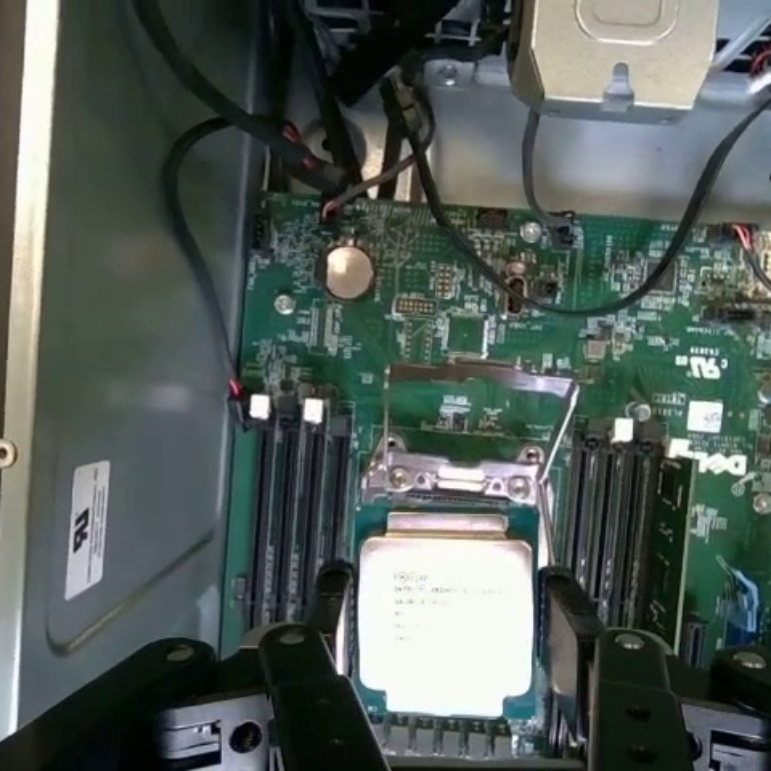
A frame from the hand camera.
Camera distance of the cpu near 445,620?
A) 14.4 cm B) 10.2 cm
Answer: A
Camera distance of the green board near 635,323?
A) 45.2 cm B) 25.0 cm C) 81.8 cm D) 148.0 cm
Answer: B
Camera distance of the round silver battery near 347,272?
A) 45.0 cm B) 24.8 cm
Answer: B
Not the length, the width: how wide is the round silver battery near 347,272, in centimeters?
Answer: 2.1 cm
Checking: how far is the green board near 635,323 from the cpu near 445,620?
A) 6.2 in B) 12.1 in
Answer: A
